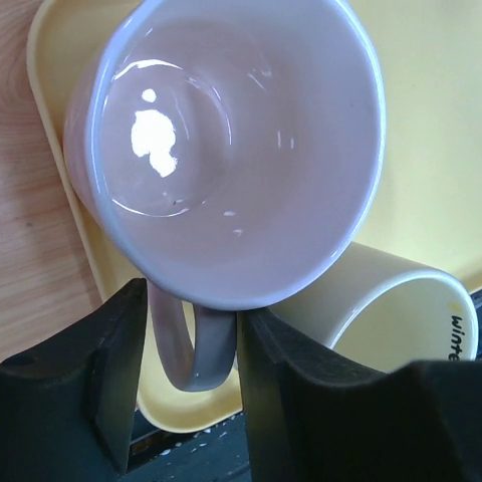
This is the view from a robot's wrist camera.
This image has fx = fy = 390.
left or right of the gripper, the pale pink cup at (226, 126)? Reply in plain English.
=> Right, no doubt.
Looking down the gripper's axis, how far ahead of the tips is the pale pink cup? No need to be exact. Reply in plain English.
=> 70 mm forward.
